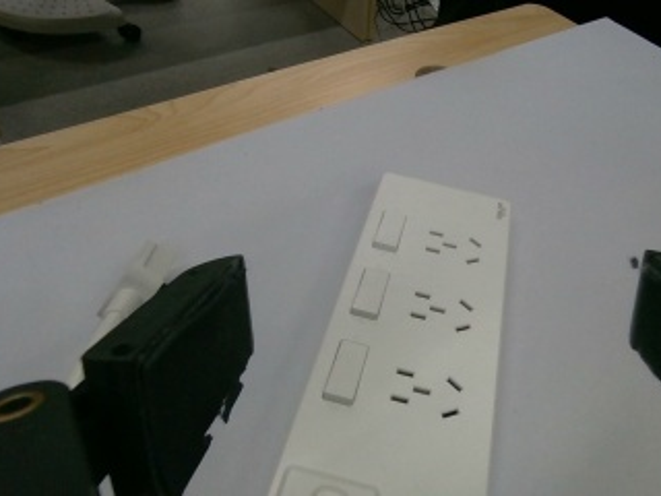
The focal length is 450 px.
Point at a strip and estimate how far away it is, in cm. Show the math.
Pixel: (412, 342)
Edge pixels: (326, 334), (499, 348)
Apparent size = sqrt((499 - 326)^2 + (348 - 334)^2) = 174 px
True size ≈ 8.5 cm
Depth = focal length * true size / apparent size = 450 * 8.5 / 174 = 22.0 cm
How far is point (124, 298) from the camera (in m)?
0.200
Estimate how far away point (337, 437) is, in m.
0.188
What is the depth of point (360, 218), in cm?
29.8
